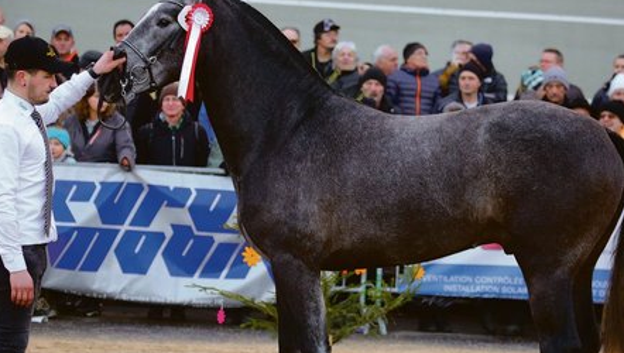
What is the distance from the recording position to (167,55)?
25.7 ft

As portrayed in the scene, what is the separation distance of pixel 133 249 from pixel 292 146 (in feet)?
18.0

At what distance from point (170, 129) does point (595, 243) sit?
6.63 metres

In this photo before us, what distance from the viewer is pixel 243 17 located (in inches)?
315

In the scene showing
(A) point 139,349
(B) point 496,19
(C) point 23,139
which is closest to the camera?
(C) point 23,139

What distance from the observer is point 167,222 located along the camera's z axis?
42.8 feet

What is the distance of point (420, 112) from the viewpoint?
48.1 feet

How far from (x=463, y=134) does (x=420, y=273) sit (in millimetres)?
2534

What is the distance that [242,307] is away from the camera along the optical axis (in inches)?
525

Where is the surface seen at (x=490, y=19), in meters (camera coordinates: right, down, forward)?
(2.37, -2.09, 19.30)

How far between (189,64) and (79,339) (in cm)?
475

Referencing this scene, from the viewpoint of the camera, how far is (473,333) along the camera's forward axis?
45.0ft

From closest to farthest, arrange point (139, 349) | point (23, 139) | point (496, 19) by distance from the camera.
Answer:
1. point (23, 139)
2. point (139, 349)
3. point (496, 19)

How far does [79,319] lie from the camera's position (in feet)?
43.2

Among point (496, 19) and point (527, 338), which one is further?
point (496, 19)

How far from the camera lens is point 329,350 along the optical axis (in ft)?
25.2

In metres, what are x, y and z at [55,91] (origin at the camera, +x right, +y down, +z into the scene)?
(-1.38, -0.46, 7.81)

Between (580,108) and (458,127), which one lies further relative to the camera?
(580,108)

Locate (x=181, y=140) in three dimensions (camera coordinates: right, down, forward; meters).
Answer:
(-1.22, -0.34, 13.53)

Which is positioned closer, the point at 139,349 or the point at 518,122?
the point at 518,122

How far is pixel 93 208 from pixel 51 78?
5.78 meters

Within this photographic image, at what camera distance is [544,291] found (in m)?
7.47

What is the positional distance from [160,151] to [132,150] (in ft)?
1.37
